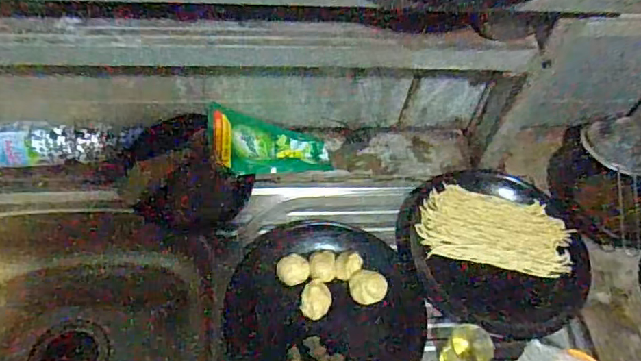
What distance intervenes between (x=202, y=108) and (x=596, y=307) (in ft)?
2.026

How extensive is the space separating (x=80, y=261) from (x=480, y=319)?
0.568 meters

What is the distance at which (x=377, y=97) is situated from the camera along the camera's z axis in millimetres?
796

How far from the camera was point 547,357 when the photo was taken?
576 millimetres

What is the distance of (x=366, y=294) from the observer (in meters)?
0.688

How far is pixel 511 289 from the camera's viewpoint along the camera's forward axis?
74.2 centimetres

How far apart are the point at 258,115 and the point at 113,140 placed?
0.212 m

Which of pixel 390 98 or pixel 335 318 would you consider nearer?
pixel 335 318

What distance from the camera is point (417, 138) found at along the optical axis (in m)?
0.870

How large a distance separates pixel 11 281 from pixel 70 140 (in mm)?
227

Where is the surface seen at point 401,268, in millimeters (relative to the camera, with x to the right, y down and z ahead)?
(110, 119, 708)

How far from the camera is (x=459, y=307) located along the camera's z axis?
2.355ft

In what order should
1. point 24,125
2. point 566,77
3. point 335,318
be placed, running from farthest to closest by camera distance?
point 566,77 → point 24,125 → point 335,318

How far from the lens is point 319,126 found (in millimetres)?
825

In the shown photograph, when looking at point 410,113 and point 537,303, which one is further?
point 410,113

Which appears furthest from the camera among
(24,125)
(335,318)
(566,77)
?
(566,77)

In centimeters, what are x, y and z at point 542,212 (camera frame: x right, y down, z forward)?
(33.2, 4.8, 78.0)

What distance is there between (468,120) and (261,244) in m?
0.381

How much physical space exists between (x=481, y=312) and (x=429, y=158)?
256mm

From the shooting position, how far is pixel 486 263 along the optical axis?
74.7 cm

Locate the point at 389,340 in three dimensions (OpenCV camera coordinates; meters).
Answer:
(0.086, 0.200, 0.661)

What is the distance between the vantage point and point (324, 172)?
0.807 m
